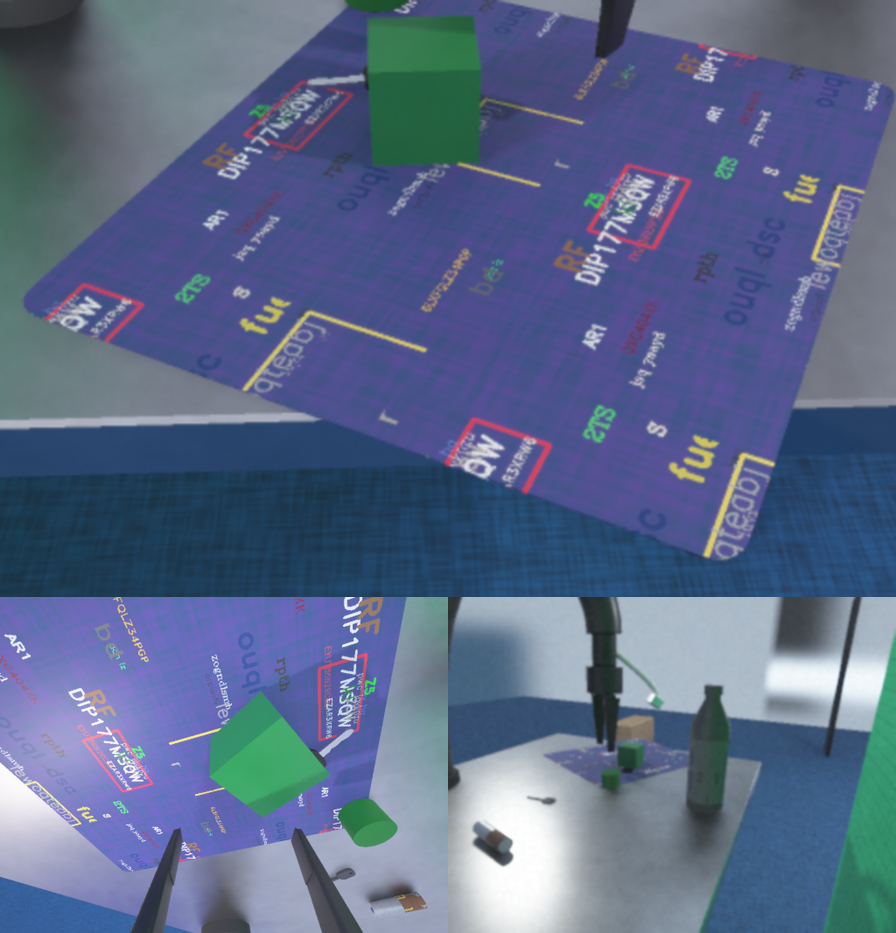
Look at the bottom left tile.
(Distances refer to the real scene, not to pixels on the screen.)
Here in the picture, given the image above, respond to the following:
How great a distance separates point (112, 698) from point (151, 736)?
3.2cm

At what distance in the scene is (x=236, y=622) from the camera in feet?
0.340

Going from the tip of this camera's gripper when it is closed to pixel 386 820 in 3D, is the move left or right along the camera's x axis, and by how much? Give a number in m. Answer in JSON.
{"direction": "right", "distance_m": 0.124}

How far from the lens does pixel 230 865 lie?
9.39 inches

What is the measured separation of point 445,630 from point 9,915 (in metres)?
2.988

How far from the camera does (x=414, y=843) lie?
9.01 inches

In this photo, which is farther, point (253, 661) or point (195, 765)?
point (195, 765)

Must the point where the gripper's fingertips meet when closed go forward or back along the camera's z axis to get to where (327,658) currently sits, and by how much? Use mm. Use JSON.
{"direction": "back", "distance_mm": 25}

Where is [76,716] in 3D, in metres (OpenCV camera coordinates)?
(-0.097, -0.032, 0.128)

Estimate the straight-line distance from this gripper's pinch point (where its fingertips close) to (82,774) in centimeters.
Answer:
12.9

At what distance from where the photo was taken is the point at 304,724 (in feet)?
0.454

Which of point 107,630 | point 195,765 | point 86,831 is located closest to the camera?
point 107,630

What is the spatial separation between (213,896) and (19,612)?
0.339 meters

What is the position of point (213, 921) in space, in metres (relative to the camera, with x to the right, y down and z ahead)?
(-0.017, 0.269, 0.335)

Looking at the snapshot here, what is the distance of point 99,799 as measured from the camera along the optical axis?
0.555 ft

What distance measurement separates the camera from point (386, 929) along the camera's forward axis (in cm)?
39.9

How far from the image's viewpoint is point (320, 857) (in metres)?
0.237

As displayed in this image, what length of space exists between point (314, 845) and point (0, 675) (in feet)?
0.968

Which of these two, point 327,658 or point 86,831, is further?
point 86,831

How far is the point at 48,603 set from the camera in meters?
0.096

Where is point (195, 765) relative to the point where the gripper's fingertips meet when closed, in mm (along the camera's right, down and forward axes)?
(-32, -49, 14)

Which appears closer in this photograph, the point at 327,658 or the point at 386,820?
the point at 327,658

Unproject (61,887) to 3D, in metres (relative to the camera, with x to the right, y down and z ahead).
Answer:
(-0.211, 0.159, 0.252)

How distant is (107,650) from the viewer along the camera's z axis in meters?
0.108

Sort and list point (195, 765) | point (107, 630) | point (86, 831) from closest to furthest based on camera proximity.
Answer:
1. point (107, 630)
2. point (195, 765)
3. point (86, 831)

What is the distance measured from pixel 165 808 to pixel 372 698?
0.595ft

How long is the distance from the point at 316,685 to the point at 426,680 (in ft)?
0.237
